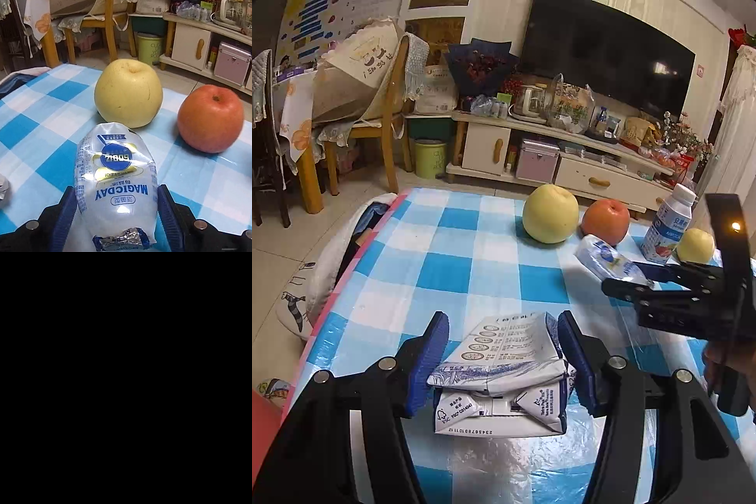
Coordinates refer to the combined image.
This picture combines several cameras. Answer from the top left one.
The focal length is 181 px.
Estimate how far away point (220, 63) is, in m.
0.918
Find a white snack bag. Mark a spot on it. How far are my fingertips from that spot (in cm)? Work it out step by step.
Where the fingertips would meet: pixel (118, 193), depth ≈ 12.9 cm
White snack bag: pixel (116, 181), depth ≈ 11.1 cm
Ahead = object depth − fingertip depth = 11.1 − 12.9 = -1.8 cm
Right of the fingertips ≈ -0.1 cm
Down from the fingertips ≈ -1.3 cm
Total distance = √(ahead² + right² + down²) = √((-1.8)² + (-0.1)² + (-1.3)²) = 2.2 cm
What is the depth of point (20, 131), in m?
0.228
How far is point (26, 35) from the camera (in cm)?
101.9
